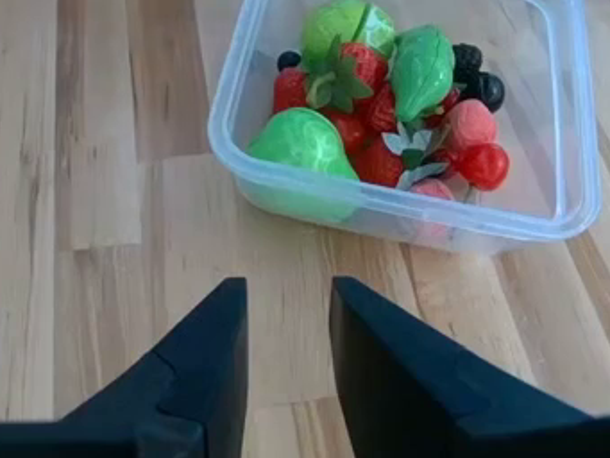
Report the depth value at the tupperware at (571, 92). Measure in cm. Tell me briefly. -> 31.1 centimetres, roughly.
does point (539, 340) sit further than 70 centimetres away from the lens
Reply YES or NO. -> NO
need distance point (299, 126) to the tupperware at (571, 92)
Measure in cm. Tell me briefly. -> approx 14.3 centimetres
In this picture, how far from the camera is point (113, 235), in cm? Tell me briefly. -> Depth: 28.2 centimetres.
